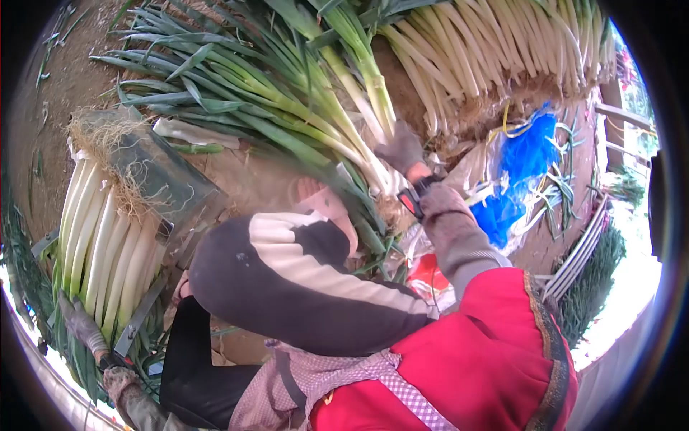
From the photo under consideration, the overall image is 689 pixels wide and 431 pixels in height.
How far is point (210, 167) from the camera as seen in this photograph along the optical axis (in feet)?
1.682

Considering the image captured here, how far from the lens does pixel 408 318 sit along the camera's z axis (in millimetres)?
276

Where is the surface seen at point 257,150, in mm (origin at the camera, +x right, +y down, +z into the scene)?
(-179, -141, 515)

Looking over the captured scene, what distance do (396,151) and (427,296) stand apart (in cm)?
69.0

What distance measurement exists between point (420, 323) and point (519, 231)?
981 mm

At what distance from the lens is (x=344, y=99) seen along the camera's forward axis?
1.662ft

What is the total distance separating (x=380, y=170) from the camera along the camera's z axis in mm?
539

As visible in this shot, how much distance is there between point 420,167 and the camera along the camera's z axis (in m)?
0.400

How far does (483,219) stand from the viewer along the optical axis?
63.6cm

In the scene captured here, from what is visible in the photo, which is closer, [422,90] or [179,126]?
[179,126]

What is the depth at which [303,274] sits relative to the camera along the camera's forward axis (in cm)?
19.9

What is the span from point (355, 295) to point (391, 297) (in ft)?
0.258

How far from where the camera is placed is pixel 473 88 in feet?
1.347

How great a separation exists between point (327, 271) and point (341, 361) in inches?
6.32

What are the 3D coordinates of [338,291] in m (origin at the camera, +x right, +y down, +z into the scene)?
(0.009, 0.089, 0.220)

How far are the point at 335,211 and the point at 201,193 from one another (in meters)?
0.317

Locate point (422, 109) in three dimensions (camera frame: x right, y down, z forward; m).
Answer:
(0.265, -0.280, 0.547)

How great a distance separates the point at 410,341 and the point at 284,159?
0.467 meters

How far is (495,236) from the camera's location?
0.725 meters
